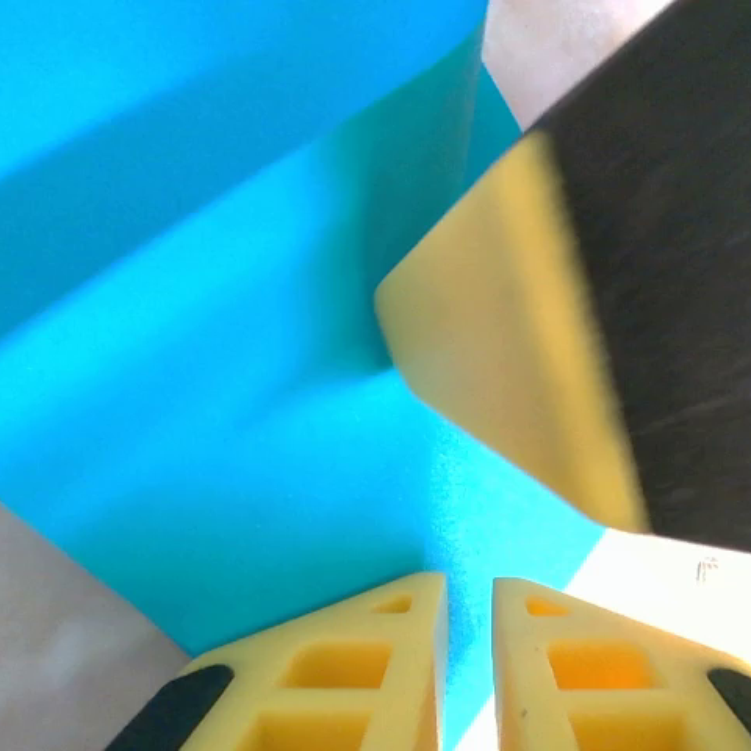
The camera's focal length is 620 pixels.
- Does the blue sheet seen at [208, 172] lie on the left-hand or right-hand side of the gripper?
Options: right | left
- left
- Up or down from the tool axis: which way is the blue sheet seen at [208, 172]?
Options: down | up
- up
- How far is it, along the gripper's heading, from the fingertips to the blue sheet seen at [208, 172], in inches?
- 0.4 inches.
